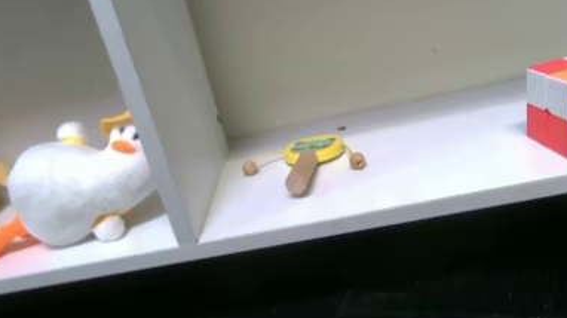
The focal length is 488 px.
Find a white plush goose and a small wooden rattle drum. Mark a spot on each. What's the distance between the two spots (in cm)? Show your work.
White plush goose: at (76, 190), depth ≈ 33.8 cm
Small wooden rattle drum: at (307, 161), depth ≈ 37.7 cm
Offset in the image plane ≈ 16.6 cm
Depth offset = 37.7 - 33.8 = 3.9 cm
Distance = √(offset in the image plane² + depth offset²) = √(16.6² + 3.9²) = 17.1 cm
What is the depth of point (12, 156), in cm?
47.9
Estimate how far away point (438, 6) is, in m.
0.44
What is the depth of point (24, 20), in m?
0.43
